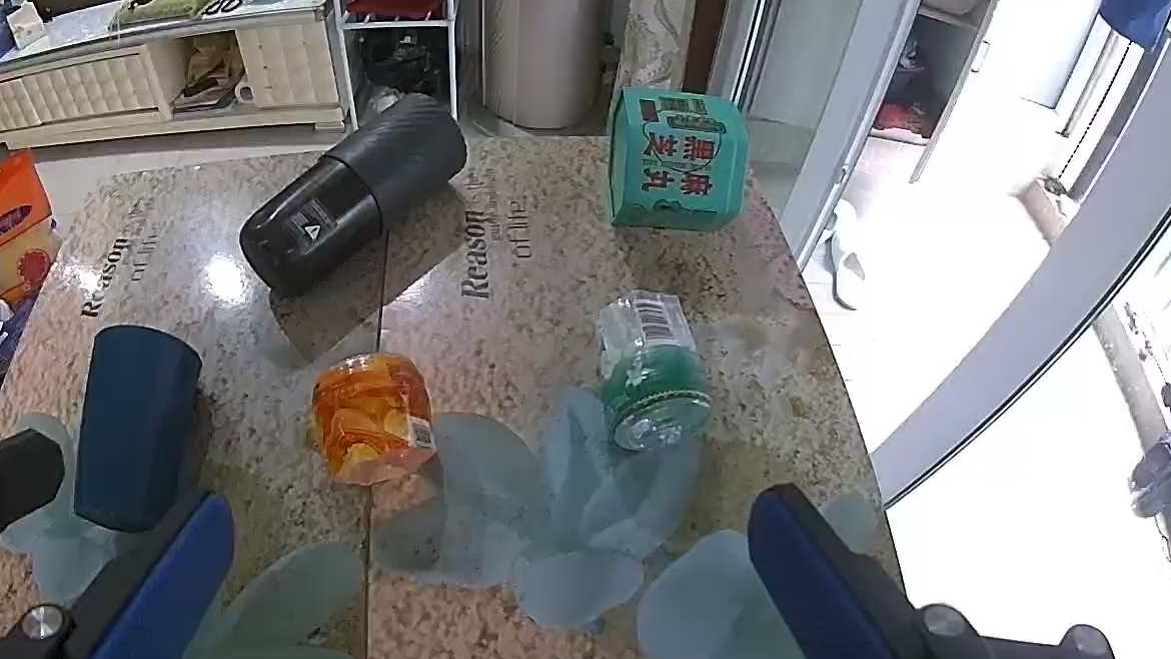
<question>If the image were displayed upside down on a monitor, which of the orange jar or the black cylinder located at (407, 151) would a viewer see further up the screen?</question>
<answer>the orange jar</answer>
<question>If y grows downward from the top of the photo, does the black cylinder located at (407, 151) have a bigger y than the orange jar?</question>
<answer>no</answer>
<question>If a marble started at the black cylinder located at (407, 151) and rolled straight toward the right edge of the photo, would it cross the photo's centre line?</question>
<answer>yes</answer>
